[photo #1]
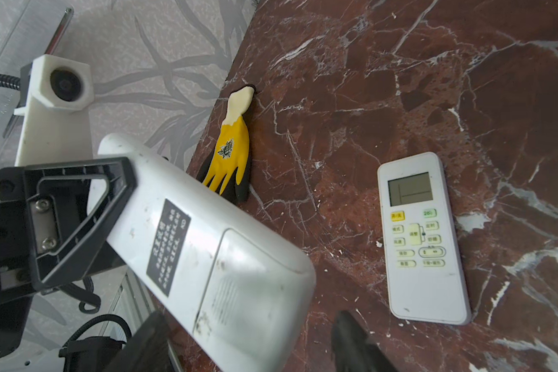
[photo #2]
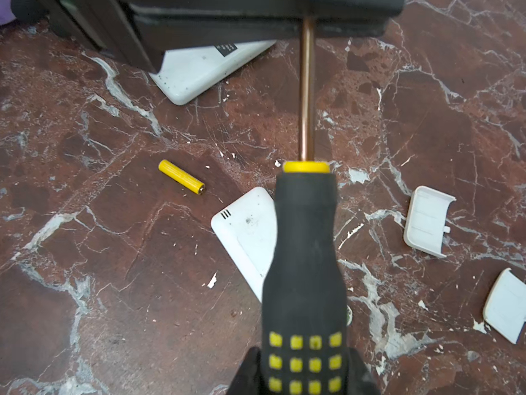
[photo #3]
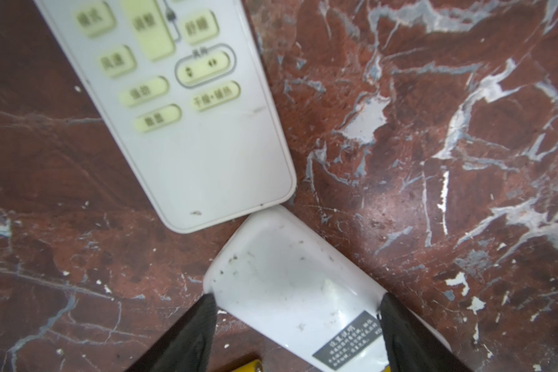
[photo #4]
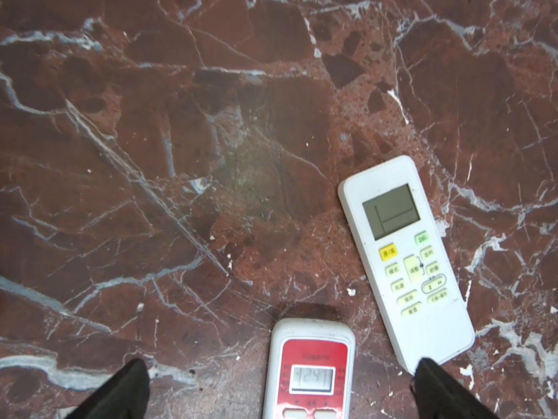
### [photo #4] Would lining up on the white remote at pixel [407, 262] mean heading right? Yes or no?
yes

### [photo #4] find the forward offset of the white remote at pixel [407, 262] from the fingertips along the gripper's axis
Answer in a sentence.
It's 8.9cm.

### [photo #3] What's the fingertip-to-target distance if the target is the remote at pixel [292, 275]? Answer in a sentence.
Distance is 1.8cm.

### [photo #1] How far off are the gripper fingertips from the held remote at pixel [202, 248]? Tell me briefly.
Something like 3.0cm.

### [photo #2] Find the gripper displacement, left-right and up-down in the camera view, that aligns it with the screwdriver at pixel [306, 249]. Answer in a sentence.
0.3cm right and 4.1cm up should do it.

